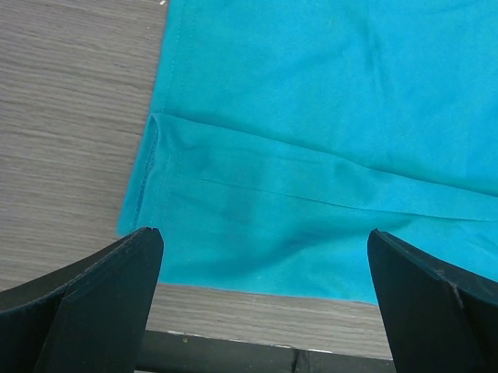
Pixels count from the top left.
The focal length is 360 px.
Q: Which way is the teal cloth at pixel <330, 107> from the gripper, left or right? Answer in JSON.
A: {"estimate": "right"}
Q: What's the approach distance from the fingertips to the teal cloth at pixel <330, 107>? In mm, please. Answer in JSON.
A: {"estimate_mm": 121}
